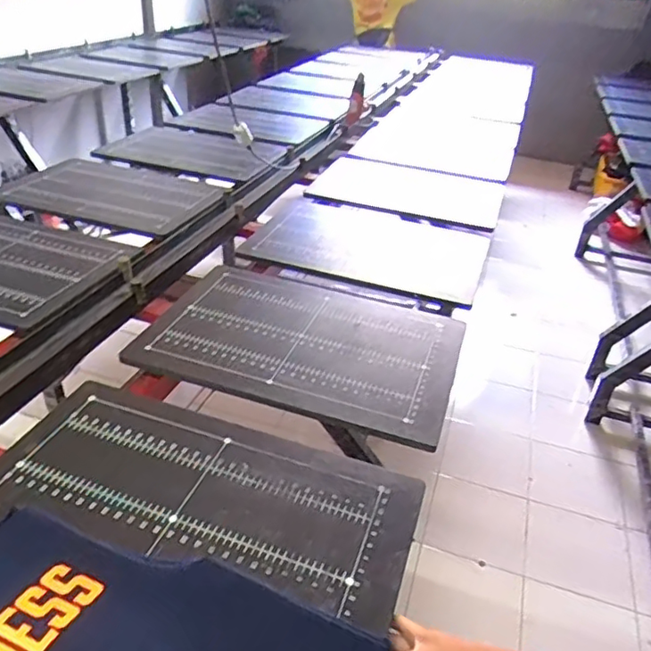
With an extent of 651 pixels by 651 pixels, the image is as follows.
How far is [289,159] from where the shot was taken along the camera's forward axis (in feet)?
7.195

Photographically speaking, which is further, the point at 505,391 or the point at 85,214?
the point at 505,391

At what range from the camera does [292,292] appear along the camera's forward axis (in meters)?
1.375

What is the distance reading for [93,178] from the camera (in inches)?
78.07

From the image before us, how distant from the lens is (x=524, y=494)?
2106mm

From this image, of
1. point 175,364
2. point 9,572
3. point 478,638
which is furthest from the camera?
point 478,638

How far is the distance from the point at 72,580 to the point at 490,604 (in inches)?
54.22

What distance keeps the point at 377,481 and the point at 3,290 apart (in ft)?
3.135

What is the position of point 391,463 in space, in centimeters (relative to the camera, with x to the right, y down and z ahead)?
(25.0, 51.8, 219.5)

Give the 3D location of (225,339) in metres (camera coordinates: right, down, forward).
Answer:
(-0.204, 0.028, 1.190)

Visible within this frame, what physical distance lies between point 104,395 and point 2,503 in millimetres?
258

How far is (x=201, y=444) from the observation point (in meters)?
0.927

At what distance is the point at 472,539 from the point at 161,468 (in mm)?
1537

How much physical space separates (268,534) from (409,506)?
209 mm

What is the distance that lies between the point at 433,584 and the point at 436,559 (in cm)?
8.1

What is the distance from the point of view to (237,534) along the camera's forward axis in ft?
2.583

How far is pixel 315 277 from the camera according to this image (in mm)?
1459

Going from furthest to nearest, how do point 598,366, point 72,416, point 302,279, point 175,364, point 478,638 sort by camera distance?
point 598,366 > point 478,638 > point 302,279 > point 175,364 > point 72,416

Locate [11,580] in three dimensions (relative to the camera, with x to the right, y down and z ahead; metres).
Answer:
(-0.376, 0.305, 0.698)

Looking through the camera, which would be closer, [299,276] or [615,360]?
[299,276]

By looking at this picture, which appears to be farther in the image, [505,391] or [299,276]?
[505,391]

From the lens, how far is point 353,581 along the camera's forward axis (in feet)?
2.432

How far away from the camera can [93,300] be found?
128.0cm
